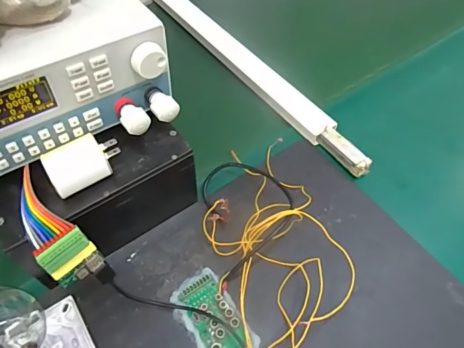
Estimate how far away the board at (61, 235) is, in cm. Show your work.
Opposite edges: (23, 168), (104, 265)
Physical size ~ 10.7 cm
Size in pixels = sqrt((104 - 23)**2 + (265 - 168)**2) = 126 px
Focal length ~ 380 px
Depth = focal length * physical size / size in pixels = 380 * 10.7 / 126 = 32.3 cm
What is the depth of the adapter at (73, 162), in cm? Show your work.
Opposite edges: (46, 175), (116, 140)
Physical size ~ 6.9 cm
Size in pixels = sqrt((116 - 46)**2 + (175 - 140)**2) = 78 px
Depth = focal length * physical size / size in pixels = 380 * 6.9 / 78 = 33.6 cm
